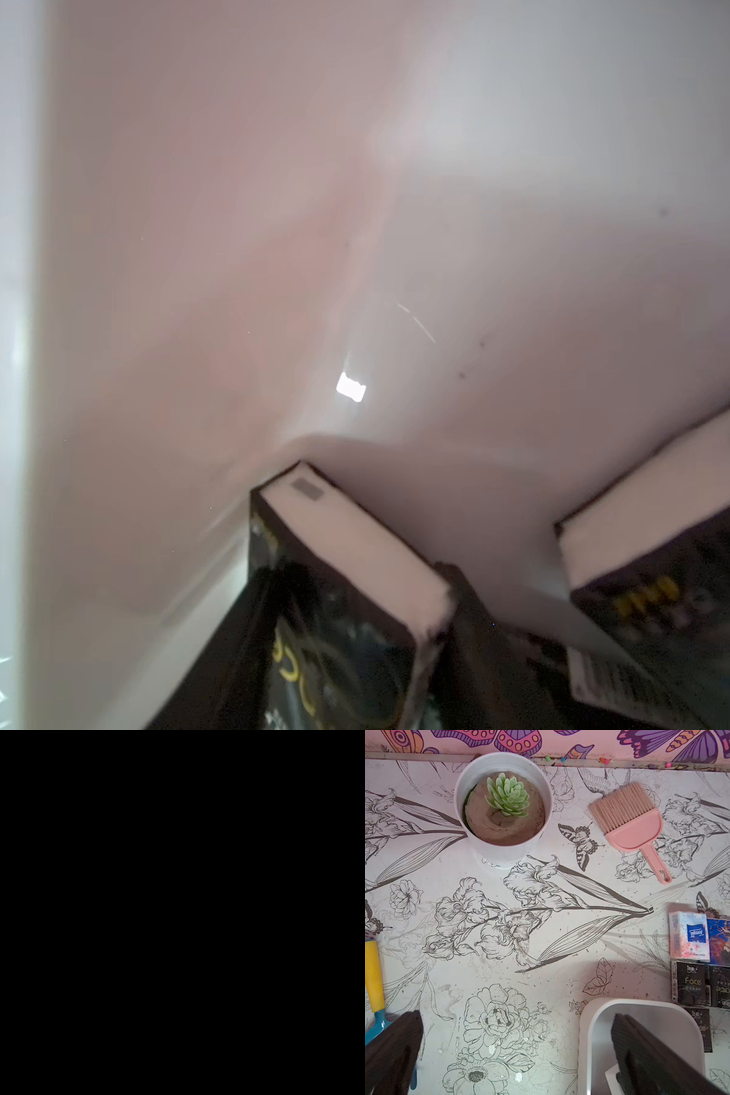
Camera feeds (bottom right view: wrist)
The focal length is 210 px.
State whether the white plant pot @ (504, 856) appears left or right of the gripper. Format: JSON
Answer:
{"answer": "left"}
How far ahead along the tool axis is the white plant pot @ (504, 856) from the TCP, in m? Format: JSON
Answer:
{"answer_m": 0.232}
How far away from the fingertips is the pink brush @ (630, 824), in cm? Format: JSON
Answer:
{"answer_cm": 41.7}
